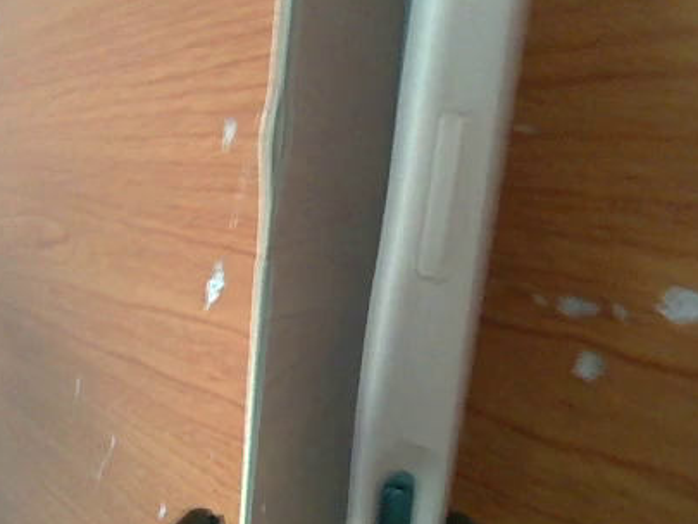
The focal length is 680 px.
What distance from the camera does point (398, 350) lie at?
7.3 cm

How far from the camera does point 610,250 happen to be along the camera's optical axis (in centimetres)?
9.9

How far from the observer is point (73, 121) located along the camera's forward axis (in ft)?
0.79

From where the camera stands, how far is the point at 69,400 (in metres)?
0.24

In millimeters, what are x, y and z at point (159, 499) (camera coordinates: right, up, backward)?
(-55, -69, -190)

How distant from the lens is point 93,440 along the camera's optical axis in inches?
8.77

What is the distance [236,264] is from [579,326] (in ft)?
0.29

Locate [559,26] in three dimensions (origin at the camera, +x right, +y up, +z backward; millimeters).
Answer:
(32, 36, -107)

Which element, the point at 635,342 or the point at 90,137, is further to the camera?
the point at 90,137

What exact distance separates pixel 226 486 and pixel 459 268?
0.12 meters

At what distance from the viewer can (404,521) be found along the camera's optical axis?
0.08 m

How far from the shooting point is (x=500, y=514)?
0.11m

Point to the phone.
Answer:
(355, 242)

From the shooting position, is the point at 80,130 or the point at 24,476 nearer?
the point at 80,130

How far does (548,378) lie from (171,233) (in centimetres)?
11.9

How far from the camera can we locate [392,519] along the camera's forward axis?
0.249ft

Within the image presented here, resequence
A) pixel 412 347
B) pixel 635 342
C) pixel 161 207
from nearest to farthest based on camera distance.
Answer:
1. pixel 412 347
2. pixel 635 342
3. pixel 161 207

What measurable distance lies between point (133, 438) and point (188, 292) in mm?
56
